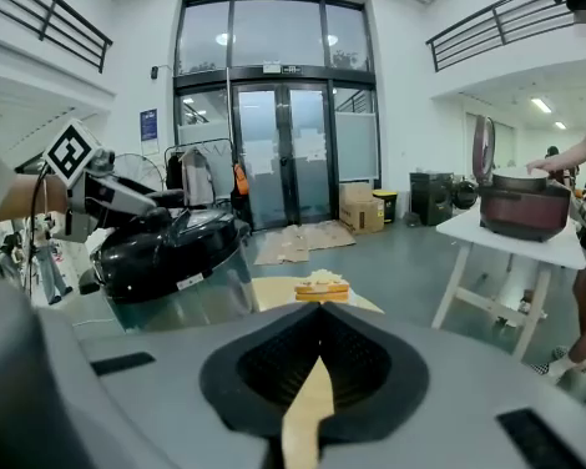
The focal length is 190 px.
[INFO] the spot at (x=248, y=125) observed depth (feet): 9
[INFO] camera depth of the spot at (x=405, y=205) (feet): 10
[INFO] viewer distance to the spot at (x=370, y=286) (feet): 5
[INFO] the spot at (x=333, y=165) distance from the spot at (x=405, y=205) (feet): 5
[INFO] depth margin the spot at (x=333, y=165) over the spot at (x=188, y=190) (feet): 2
[INFO] distance camera to the spot at (x=327, y=121) (feet): 9
[INFO] viewer distance to the spot at (x=218, y=150) (feet): 9
